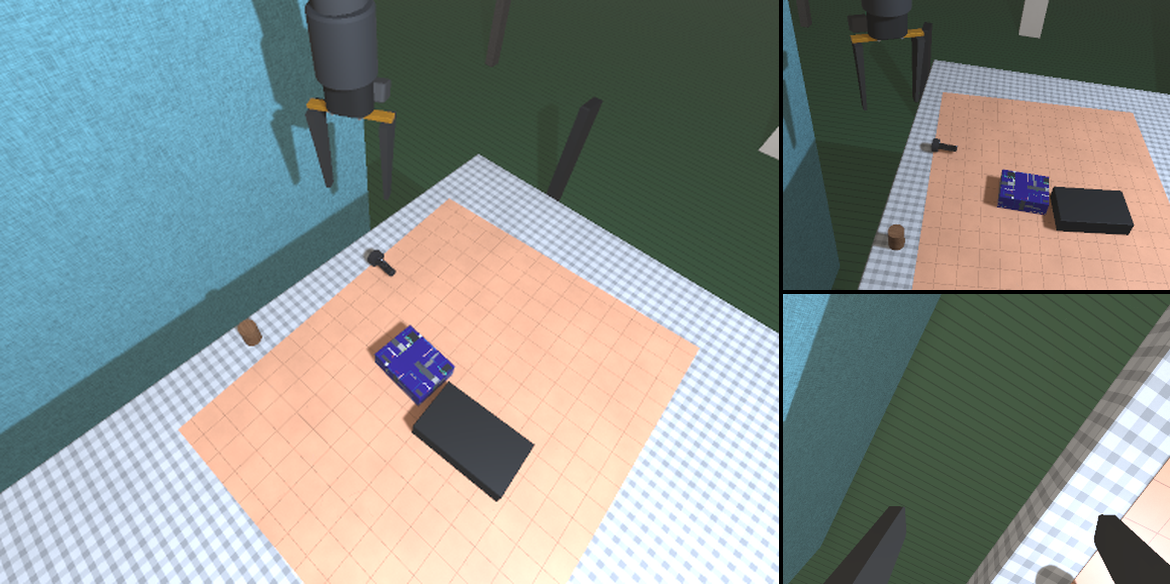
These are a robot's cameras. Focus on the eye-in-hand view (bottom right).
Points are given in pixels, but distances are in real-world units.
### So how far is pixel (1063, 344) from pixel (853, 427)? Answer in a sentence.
The straight-line distance between pixel (1063, 344) and pixel (853, 427) is 77.2 centimeters.

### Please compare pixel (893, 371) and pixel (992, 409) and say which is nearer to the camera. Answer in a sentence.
Between pixel (893, 371) and pixel (992, 409), the one more in the foreground is pixel (893, 371).

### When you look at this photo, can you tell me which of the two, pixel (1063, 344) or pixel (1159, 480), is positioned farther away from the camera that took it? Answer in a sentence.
Of the pair pixel (1063, 344) and pixel (1159, 480), the one farther out is pixel (1063, 344).

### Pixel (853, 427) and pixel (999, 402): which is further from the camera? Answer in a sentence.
In this photo, of pixel (853, 427) and pixel (999, 402), the more distant one is pixel (999, 402).

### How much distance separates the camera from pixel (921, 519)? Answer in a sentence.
From the lens, pixel (921, 519) is about 121.6 centimeters away.

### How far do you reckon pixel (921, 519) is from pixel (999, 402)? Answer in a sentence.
A string stretched from pixel (921, 519) to pixel (999, 402) would measure 62.5 centimeters.

